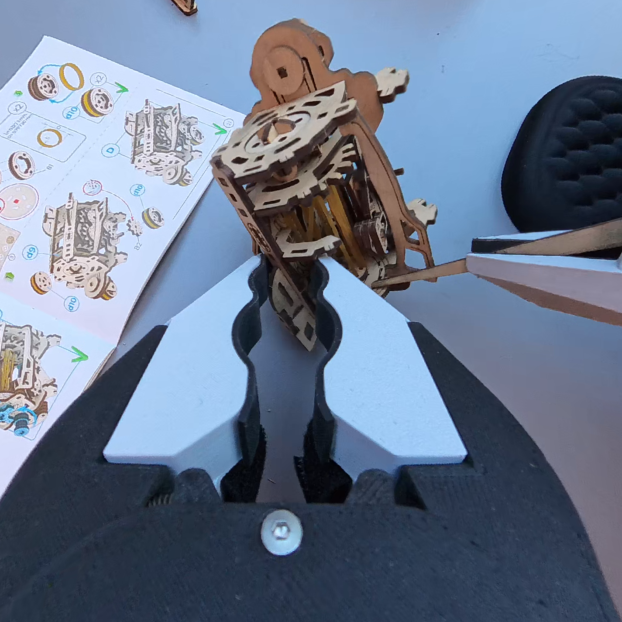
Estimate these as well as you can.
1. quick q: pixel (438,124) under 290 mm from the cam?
Yes
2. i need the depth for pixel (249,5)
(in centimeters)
Approx. 22.1 cm
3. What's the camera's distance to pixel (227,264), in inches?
Approx. 7.3 in
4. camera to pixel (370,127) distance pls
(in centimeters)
Approx. 12.3 cm
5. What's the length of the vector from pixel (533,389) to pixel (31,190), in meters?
Approx. 0.283 m
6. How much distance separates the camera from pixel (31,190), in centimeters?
Approx. 17.7 cm
